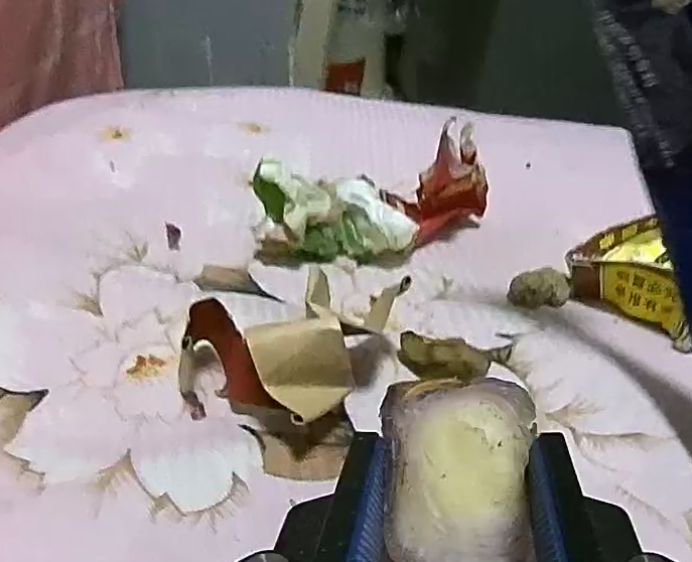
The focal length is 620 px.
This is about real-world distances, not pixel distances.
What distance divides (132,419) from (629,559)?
0.404 feet

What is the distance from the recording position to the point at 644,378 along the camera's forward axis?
0.574 ft

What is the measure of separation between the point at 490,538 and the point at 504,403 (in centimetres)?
2.9

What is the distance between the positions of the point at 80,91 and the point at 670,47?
0.48 m

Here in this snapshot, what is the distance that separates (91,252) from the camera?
0.667 ft

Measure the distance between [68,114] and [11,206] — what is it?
0.09 m

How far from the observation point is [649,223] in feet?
0.70

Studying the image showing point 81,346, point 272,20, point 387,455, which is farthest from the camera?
point 272,20

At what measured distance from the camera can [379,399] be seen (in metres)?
0.16

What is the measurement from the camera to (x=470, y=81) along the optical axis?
3.835 feet

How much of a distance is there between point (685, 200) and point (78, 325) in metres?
0.17

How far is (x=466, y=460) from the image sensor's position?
0.11 metres

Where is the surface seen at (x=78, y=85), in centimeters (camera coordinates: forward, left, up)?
(47.5, 23.4, 16.4)

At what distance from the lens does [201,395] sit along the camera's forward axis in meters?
0.16

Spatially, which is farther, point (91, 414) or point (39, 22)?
point (39, 22)

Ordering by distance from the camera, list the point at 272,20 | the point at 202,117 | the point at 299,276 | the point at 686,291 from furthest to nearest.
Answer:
the point at 272,20, the point at 202,117, the point at 299,276, the point at 686,291

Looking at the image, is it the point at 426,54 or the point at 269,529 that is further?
the point at 426,54

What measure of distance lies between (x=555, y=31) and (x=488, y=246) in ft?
3.33

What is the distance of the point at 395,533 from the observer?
0.12 meters

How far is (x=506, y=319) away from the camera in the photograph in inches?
7.66

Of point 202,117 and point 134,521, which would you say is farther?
point 202,117

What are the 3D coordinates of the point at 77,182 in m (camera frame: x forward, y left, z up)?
(0.240, 0.114, 0.041)

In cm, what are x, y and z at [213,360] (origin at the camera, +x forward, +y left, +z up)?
(16.9, 3.8, -2.2)
